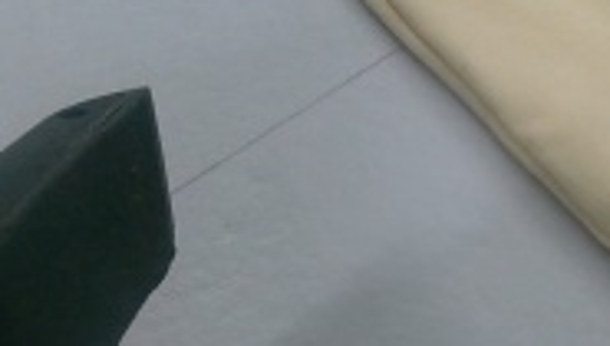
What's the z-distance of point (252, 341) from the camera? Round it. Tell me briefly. Point (252, 341) sits about 14cm away.
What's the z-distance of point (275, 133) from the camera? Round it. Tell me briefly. Point (275, 133) sits about 16cm away.
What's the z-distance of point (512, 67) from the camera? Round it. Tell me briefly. Point (512, 67) sits about 15cm away.
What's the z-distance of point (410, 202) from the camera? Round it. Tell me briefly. Point (410, 202) sits about 15cm away.
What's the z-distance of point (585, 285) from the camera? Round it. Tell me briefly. Point (585, 285) sits about 14cm away.
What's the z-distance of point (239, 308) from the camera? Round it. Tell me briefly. Point (239, 308) sits about 15cm away.
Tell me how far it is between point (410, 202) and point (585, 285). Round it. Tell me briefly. It comes to 4cm.
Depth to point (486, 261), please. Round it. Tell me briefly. 15cm from the camera.
